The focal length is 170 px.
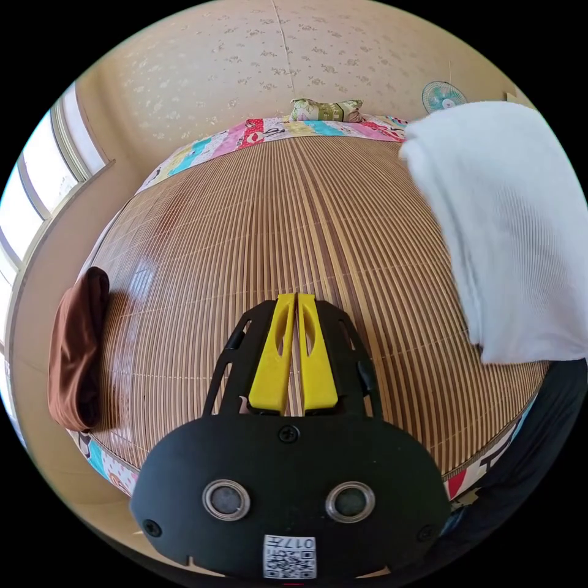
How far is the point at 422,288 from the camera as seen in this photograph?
182 millimetres

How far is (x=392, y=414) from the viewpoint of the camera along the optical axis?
0.429ft

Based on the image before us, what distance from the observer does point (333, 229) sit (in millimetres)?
234

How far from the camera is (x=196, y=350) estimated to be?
0.589 ft

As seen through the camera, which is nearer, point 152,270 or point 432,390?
point 432,390

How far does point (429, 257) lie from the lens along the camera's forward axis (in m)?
0.20

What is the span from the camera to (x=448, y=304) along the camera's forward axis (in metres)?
0.17

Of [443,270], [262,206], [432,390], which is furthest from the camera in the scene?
[262,206]

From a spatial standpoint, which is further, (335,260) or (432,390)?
(335,260)

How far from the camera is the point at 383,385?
0.14 meters

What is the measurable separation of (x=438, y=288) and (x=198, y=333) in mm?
306

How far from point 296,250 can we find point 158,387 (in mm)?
259

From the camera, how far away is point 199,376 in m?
0.17

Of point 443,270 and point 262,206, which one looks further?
point 262,206

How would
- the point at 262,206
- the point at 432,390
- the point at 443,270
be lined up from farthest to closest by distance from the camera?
the point at 262,206
the point at 443,270
the point at 432,390

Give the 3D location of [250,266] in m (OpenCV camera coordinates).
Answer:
(-0.062, -0.042, 0.220)

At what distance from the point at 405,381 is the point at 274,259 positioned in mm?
211

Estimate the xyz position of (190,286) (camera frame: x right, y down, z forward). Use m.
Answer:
(-0.153, -0.018, 0.221)

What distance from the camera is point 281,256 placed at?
22.6 cm

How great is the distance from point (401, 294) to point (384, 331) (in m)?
0.05

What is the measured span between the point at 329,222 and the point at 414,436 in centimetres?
29.0

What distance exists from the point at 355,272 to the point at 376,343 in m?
0.09

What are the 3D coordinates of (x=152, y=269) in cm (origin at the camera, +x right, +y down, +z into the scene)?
(-27.0, -5.4, 25.1)
